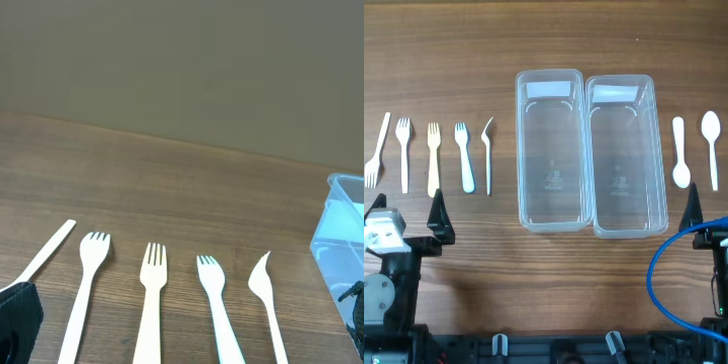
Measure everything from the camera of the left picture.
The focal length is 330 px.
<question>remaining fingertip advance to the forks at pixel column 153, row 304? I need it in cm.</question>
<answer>Approximately 14.5 cm</answer>
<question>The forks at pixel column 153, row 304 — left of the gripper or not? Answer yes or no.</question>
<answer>Yes</answer>
